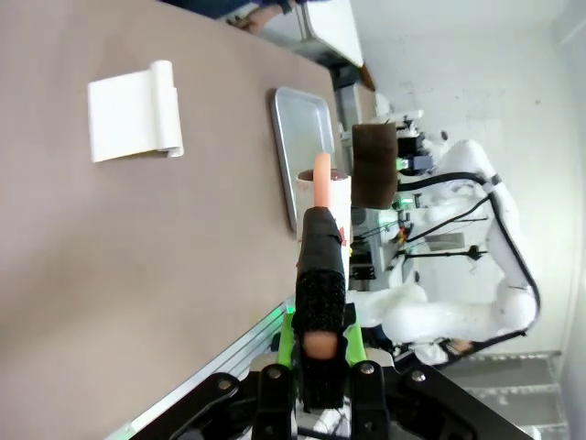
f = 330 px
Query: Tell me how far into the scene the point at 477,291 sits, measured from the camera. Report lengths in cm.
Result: around 346.4 centimetres
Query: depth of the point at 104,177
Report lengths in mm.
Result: around 367 millimetres
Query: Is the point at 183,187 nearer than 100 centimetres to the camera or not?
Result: yep
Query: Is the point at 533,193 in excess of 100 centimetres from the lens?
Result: yep
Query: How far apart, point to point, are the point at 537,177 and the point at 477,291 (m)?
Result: around 1.503 metres
